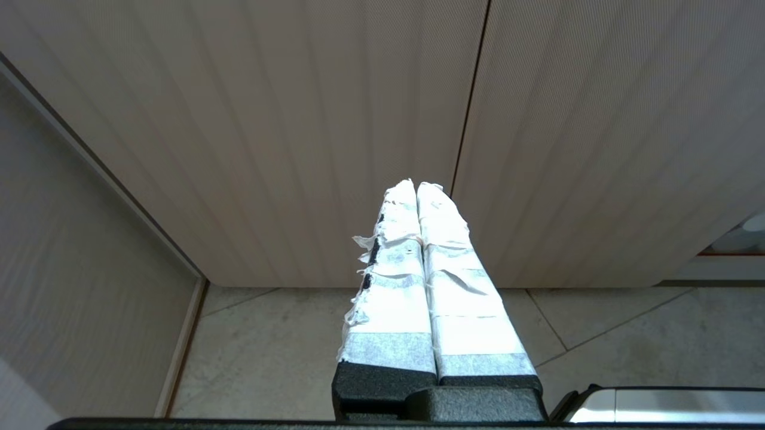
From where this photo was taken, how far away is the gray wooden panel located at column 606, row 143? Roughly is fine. Approximately 16 inches
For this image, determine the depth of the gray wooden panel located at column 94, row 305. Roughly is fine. Approximately 20 inches
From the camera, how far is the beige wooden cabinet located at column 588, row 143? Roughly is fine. Approximately 16 inches
